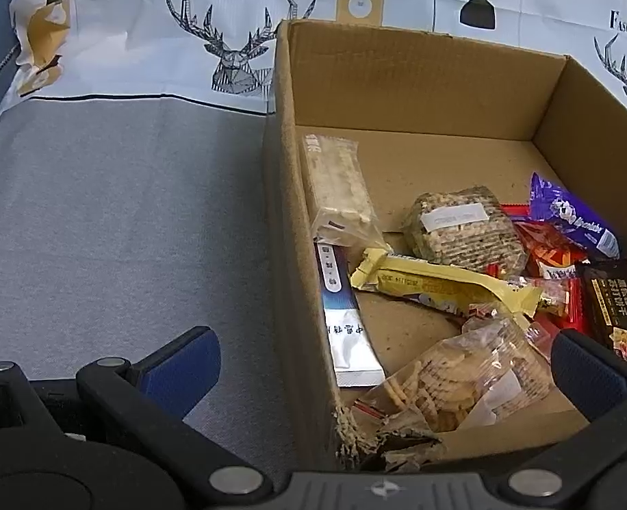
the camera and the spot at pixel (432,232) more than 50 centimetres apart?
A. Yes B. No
B
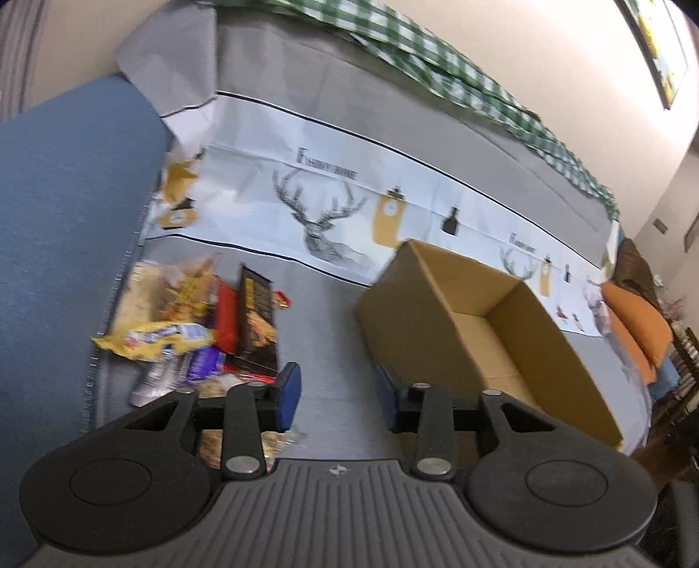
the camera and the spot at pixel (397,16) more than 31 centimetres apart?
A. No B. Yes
B
